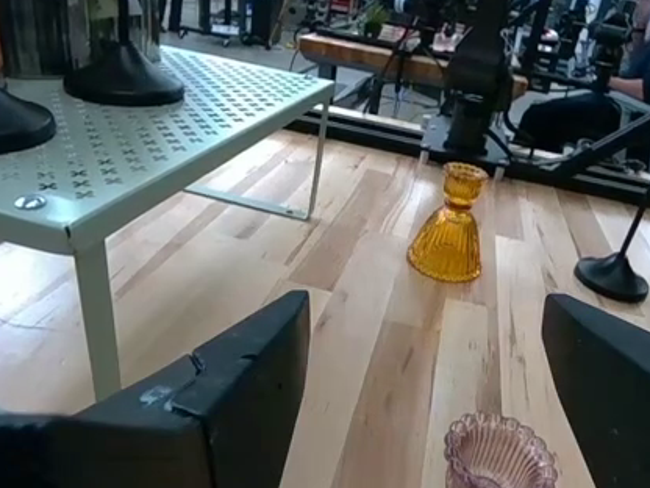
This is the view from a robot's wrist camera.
- Give the 3D distance separating the spot at pixel (347, 410) and the pink holder at (497, 460). Report lengths in mm.
- 149 millimetres
- the camera and the pink holder at (497, 460) more than 370 millimetres apart? True or false?
- false
- The spot at pixel (449, 82) is it farther from camera than the spot at pixel (308, 409)? True or false?
- true
- Please tell me the depth of the spot at pixel (227, 363) as seen from the camera. Report lengths in mm.
- 74 millimetres
